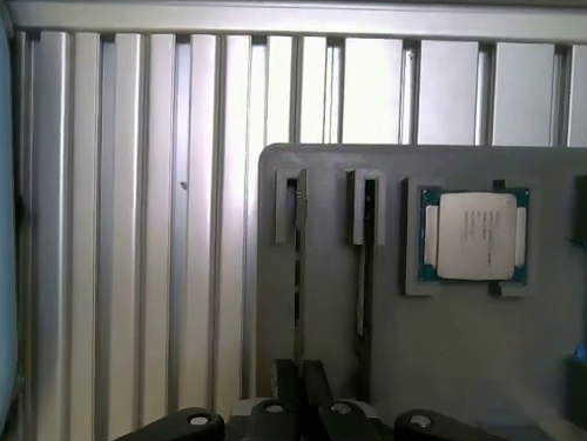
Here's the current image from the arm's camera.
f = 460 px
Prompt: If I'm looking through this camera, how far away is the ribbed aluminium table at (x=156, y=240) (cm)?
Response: 24.4 centimeters.

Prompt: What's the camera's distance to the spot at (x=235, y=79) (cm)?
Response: 24.5 centimeters.

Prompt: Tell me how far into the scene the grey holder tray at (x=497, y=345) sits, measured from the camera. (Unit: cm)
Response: 24.4 centimeters.

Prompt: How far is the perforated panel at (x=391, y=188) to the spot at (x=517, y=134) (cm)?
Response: Can't see any perforated panel.

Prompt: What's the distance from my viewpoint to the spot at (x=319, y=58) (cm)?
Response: 24.6 centimeters.

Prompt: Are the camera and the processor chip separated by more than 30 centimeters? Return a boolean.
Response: False

